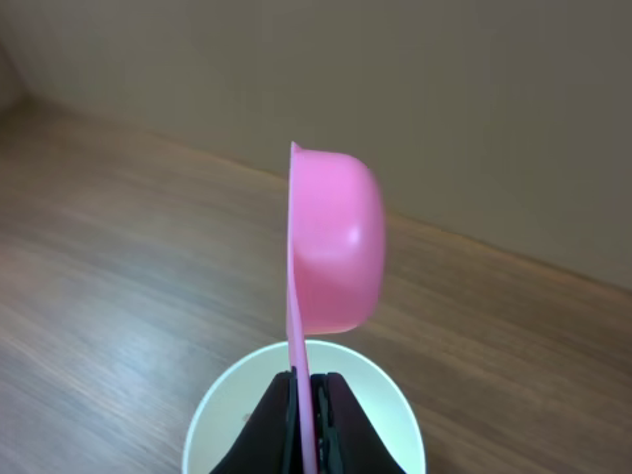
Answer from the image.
point [557, 333] camera range	18.1in.
point [121, 236] distance from viewpoint	22.3in.
depth at point [429, 112]	17.6in.
depth reading for point [435, 221]	21.8in.
